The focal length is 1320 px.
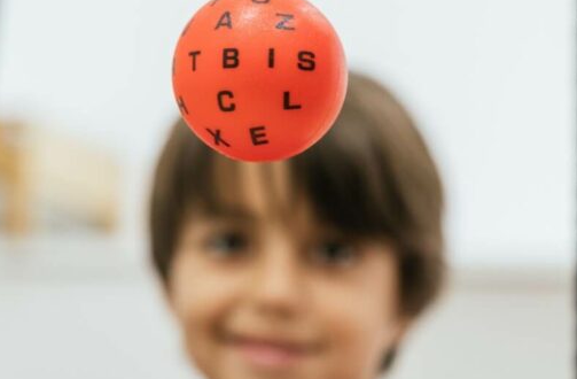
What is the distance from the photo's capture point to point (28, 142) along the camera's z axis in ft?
4.43

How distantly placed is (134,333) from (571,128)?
0.64 m

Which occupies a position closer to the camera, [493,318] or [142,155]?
[493,318]

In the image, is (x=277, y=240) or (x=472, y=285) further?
(x=472, y=285)

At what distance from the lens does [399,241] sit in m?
0.79

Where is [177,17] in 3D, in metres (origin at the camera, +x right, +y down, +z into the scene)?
(-0.15, -0.22, 1.71)

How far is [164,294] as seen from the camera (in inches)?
35.5

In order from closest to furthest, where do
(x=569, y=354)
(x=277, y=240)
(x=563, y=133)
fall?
(x=277, y=240), (x=569, y=354), (x=563, y=133)

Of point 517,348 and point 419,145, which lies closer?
point 419,145

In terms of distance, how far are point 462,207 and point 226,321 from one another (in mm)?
918

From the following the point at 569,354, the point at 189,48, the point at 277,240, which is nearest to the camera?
the point at 189,48

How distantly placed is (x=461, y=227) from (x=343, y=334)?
90cm

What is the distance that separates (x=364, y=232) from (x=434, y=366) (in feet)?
1.67

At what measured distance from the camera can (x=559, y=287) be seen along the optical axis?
1.24 m

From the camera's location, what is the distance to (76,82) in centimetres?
173

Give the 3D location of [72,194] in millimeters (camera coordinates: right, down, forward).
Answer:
(-248, 6, 1512)

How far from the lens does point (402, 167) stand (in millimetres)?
781

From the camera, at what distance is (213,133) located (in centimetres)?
42

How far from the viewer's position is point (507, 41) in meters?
1.64

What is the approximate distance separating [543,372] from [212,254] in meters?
0.56

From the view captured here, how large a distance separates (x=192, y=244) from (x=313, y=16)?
0.39 metres

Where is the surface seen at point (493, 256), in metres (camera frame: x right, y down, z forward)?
(0.20, 0.06, 1.28)

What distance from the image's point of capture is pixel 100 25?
1.74 metres
